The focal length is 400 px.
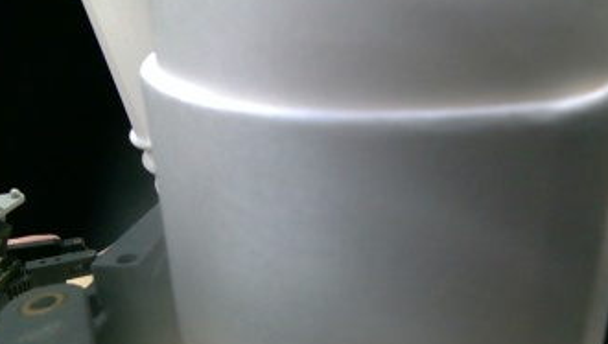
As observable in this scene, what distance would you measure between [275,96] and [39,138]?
1.297 metres

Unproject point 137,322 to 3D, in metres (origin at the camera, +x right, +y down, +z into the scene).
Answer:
(-0.029, 0.026, 0.071)

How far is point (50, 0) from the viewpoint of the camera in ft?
3.579

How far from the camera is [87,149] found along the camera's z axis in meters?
1.215

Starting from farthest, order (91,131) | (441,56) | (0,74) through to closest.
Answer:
(91,131) → (0,74) → (441,56)

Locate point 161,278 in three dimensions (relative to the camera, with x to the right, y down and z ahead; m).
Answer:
(-0.025, 0.019, 0.073)

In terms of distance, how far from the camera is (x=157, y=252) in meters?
0.074

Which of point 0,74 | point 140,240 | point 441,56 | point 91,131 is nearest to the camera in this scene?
point 441,56

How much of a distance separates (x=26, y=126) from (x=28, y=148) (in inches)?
2.30

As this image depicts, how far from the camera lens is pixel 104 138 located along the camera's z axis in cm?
123.9

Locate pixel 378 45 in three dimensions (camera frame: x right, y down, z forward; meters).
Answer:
(0.007, -0.013, 0.040)

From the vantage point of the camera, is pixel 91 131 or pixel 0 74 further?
pixel 91 131

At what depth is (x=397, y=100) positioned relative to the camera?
0.041m

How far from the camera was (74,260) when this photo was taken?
344 mm

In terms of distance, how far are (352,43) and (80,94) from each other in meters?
1.315

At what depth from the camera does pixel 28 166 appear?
1124 millimetres

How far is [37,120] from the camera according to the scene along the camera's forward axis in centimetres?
112.1

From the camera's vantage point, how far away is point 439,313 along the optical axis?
4.8 centimetres

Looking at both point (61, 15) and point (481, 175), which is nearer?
point (481, 175)

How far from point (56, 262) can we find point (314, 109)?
1.194 feet

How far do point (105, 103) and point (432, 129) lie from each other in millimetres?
1336

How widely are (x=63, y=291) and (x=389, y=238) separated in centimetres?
5.7

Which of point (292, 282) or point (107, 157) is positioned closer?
point (292, 282)
